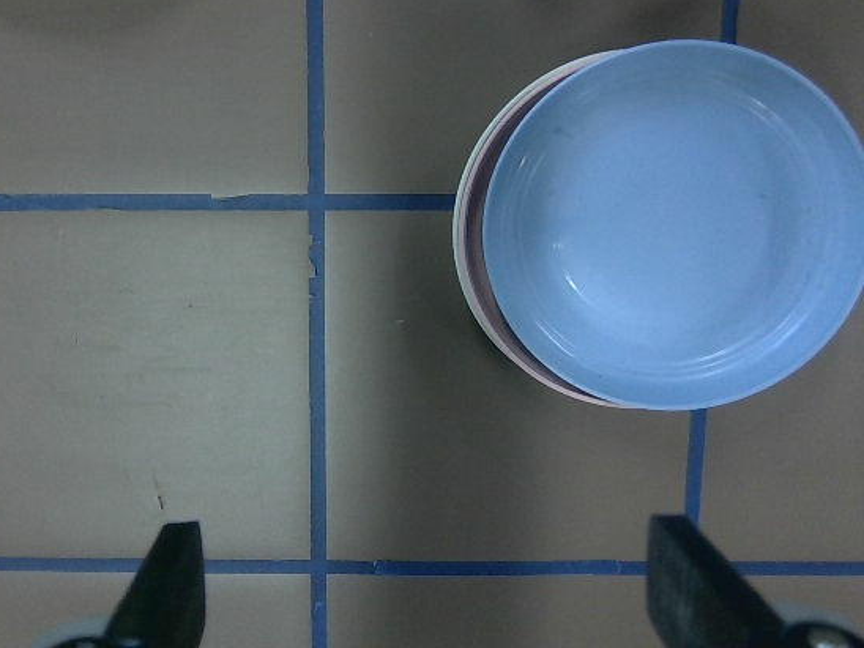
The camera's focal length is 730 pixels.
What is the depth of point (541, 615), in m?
0.487
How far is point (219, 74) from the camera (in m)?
0.438
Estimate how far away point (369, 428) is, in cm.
47.0
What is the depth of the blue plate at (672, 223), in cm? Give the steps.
True span ≈ 20.5 cm
Edge pixels: (673, 41), (673, 409)
Apparent span = 409 - 41 = 368 px
Depth = focal length * true span / apparent span = 730 * 20.5 / 368 = 40.7 cm
